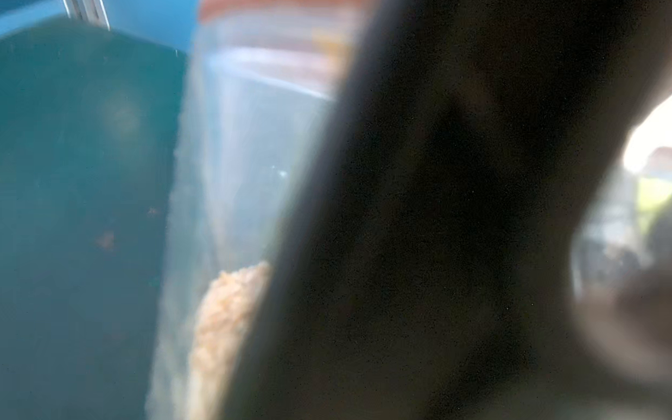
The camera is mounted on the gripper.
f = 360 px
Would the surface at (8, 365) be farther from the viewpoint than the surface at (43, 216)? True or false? False.
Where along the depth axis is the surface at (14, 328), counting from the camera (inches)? 10.7 inches.
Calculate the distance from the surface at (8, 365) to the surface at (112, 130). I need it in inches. 8.8 inches.
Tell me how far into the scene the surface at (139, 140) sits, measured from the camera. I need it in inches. 15.8 inches.
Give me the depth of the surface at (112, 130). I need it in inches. 16.0 inches.
